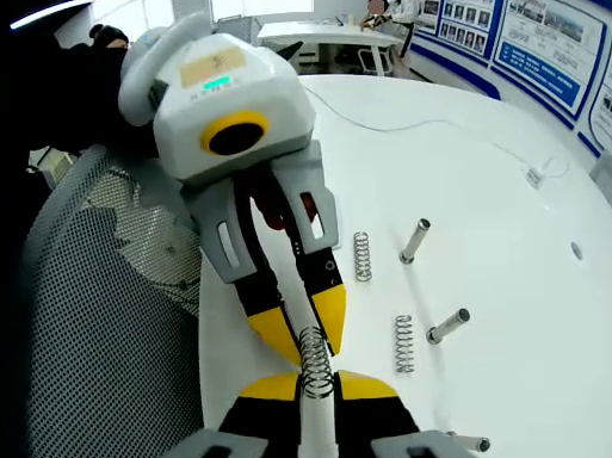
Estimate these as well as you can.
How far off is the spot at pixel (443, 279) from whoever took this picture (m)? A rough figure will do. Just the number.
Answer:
0.24
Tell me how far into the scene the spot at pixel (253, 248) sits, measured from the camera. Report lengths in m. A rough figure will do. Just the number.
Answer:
0.14
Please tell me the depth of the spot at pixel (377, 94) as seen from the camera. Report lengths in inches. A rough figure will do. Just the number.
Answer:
22
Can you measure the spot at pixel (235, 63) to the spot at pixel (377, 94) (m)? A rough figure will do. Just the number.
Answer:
0.60
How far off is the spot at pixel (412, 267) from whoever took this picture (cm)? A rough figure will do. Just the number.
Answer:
25
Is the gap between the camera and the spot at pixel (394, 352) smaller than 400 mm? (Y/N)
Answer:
Y
